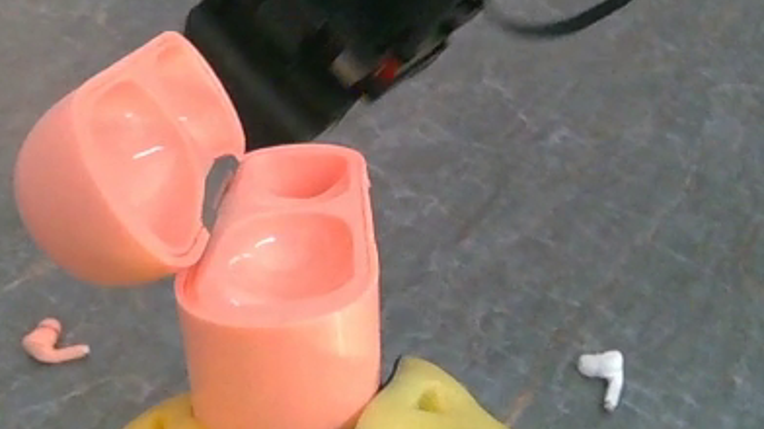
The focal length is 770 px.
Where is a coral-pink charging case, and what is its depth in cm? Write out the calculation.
Pixel: (277, 287)
Endpoints: (95, 76), (369, 401)
Span in pixels = √((369 - 95)² + (401 - 76)²) = 425 px
Real span ≈ 4.5 cm
Distance = focal length · real span / span in pixels = 770 · 4.5 / 425 = 8.2 cm
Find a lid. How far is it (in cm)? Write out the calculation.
Pixel: (143, 233)
Endpoints: (77, 90), (197, 258)
Span in pixels = √((197 - 77)² + (258 - 90)²) = 206 px
Real span ≈ 2.1 cm
Distance = focal length · real span / span in pixels = 770 · 2.1 / 206 = 7.8 cm
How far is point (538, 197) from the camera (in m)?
0.512
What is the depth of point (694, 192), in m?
0.529
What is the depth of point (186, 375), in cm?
39.4
